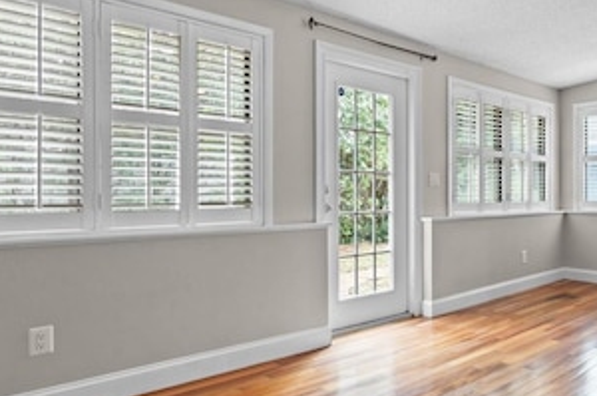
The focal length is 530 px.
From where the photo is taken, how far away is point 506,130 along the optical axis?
5284mm

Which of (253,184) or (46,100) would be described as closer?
(46,100)

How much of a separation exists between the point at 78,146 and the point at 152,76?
1.79 ft

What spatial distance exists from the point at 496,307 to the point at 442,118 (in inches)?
71.2

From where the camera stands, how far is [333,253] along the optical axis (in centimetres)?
404

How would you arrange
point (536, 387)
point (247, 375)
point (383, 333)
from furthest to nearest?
point (383, 333) > point (247, 375) > point (536, 387)

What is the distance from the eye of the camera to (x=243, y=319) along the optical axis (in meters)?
3.51

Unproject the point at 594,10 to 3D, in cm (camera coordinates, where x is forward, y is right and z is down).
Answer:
(365, 226, -145)

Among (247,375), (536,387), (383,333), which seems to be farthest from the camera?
(383,333)

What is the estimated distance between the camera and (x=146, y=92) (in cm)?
323

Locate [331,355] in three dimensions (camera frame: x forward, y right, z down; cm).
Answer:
(361, 25, 104)

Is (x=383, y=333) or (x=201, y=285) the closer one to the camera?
(x=201, y=285)

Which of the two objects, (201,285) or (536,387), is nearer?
(536,387)

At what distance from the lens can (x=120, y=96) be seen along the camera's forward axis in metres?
3.15

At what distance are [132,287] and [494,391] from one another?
2025mm

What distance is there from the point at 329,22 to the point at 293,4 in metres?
0.30

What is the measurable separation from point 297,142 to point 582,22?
8.22 ft

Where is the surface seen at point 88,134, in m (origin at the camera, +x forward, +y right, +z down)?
(3.06, -1.02, -0.33)

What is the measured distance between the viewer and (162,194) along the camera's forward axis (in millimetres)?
3293

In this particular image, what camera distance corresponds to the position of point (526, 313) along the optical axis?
4.36 m

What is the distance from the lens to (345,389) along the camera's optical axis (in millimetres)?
2984

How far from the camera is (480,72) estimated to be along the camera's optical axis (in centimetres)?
497

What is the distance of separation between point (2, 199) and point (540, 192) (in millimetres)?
4988
